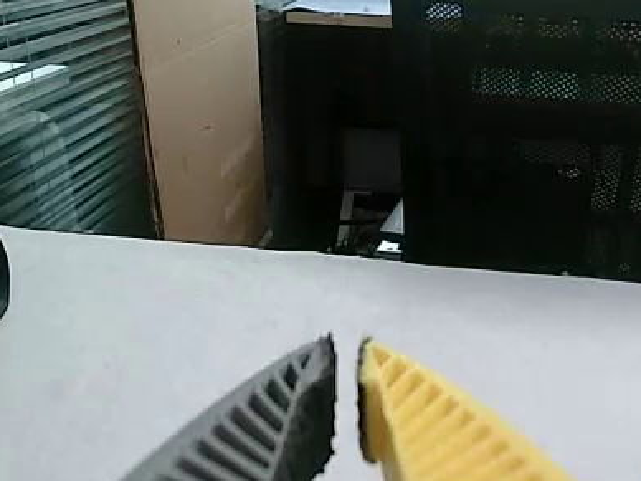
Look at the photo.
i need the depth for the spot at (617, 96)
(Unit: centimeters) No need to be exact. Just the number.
64
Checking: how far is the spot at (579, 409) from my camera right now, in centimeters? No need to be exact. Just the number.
38
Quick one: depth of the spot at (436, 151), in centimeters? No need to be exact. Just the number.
71
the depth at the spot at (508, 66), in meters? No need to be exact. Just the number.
0.65
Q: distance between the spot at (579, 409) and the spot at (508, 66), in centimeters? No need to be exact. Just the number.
36
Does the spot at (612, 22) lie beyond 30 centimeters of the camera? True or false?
true
